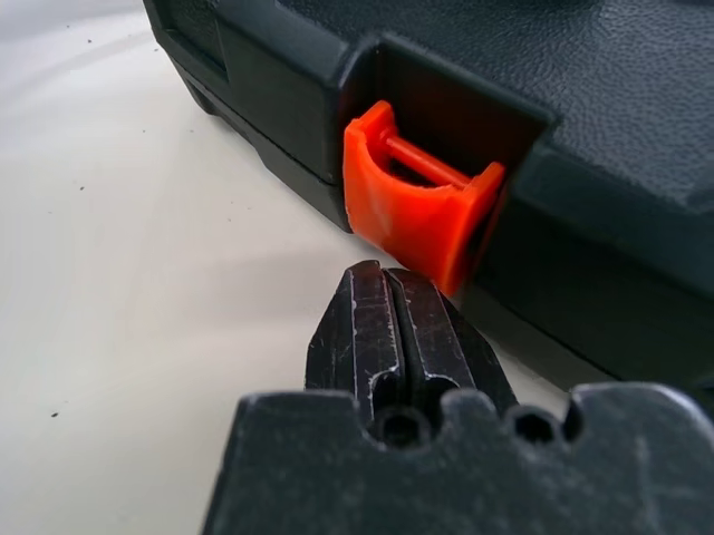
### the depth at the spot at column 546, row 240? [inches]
2.6 in

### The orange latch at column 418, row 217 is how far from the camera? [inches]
3.1 in

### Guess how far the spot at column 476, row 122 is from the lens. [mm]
73 mm

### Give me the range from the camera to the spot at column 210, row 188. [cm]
14.7 cm

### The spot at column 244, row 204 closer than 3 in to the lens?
No

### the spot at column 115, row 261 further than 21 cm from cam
No

